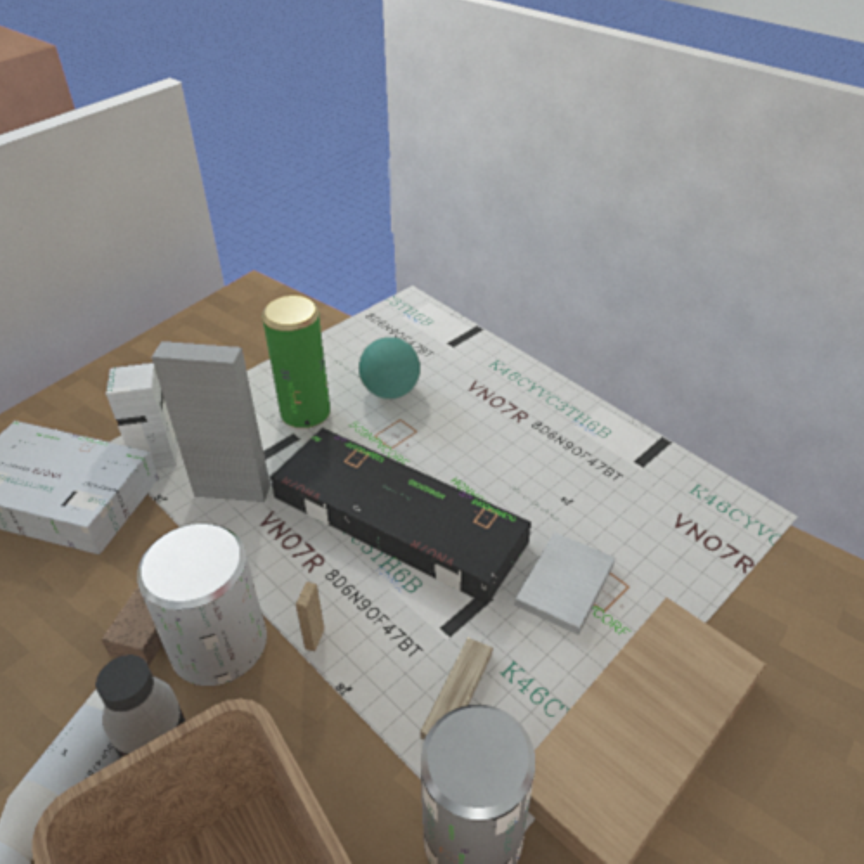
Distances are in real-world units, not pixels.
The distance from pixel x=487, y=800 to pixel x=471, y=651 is 193 mm.
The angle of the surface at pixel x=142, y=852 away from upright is 0°.
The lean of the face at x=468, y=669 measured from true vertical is 89°.
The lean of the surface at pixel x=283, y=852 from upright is 90°.
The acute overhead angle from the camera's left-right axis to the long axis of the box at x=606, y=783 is 46°.
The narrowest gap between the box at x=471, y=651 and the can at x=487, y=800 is 29 mm.
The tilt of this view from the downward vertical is 46°.
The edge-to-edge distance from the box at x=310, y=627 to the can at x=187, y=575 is 31 mm.
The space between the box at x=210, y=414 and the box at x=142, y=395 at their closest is 34 mm.
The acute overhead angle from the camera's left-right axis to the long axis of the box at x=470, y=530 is 32°.
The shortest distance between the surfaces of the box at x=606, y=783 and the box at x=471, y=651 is 53 mm.
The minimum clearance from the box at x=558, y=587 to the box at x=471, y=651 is 49 mm.
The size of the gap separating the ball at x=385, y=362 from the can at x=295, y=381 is 35 mm.
